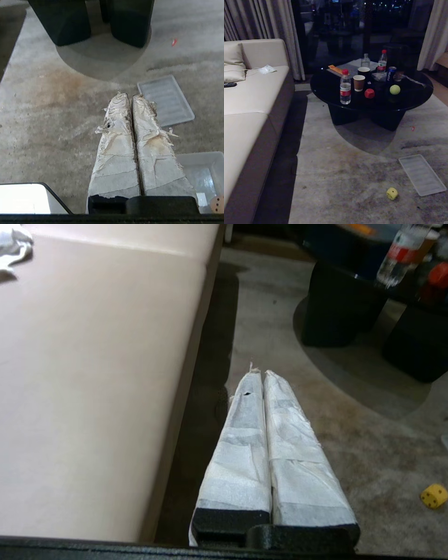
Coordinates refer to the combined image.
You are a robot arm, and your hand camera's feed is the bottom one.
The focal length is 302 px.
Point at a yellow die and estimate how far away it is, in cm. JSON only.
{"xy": [433, 495], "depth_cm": 83.1}
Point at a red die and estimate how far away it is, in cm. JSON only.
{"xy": [442, 274], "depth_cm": 81.6}
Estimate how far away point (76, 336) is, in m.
0.467
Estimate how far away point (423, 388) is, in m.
1.231
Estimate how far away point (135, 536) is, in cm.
31.4
